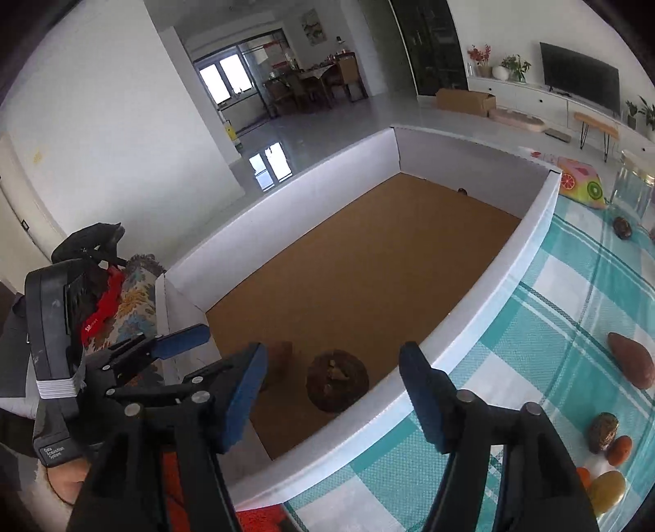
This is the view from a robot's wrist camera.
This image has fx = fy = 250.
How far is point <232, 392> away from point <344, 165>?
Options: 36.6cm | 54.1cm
36.6cm
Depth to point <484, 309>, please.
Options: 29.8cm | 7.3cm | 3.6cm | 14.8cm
14.8cm
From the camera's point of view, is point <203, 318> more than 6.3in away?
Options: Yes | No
Yes
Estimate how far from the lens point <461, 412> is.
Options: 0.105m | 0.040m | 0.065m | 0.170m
0.065m
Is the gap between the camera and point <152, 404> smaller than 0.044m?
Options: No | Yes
No
